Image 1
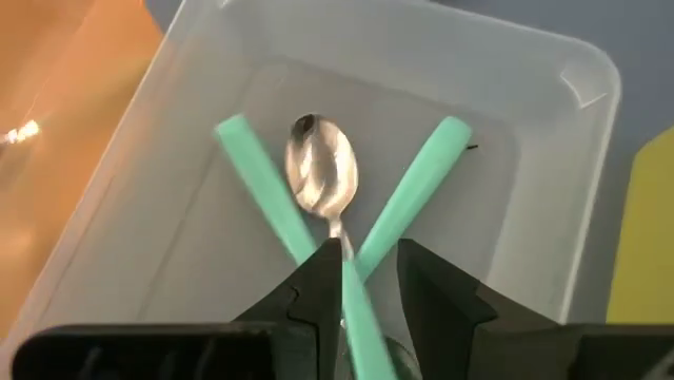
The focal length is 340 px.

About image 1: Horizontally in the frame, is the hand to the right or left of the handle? left
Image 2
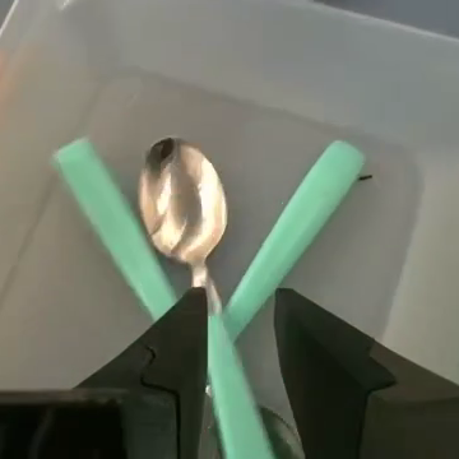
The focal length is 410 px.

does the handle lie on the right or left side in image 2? right
